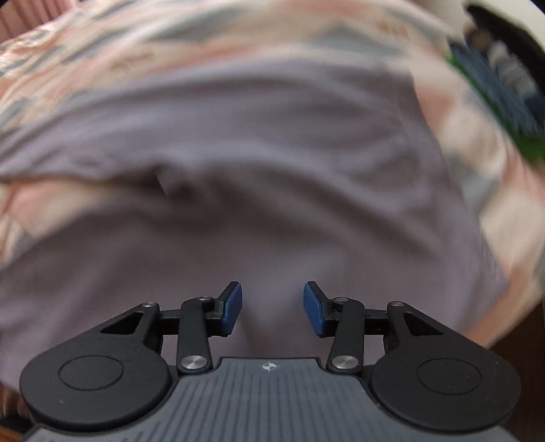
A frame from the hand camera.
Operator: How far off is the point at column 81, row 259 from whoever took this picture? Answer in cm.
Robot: Estimated at 17.7 cm.
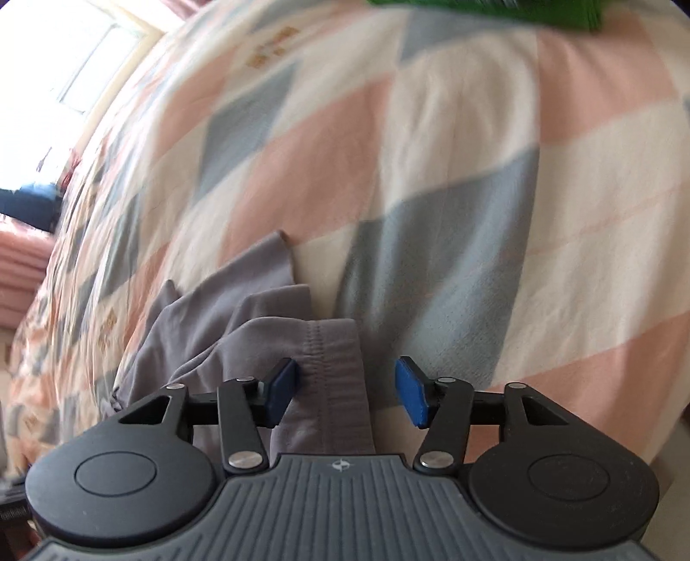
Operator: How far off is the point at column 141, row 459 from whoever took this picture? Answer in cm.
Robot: Estimated at 5.0 cm.
